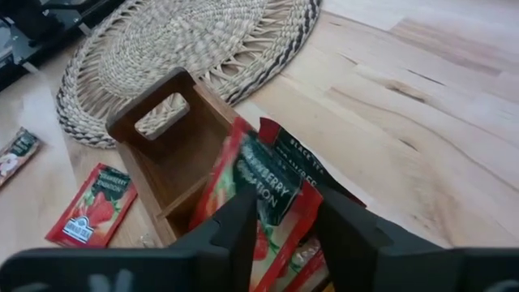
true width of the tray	7.7 cm
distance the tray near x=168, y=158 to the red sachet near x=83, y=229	9.2 cm
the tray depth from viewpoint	21.4 cm
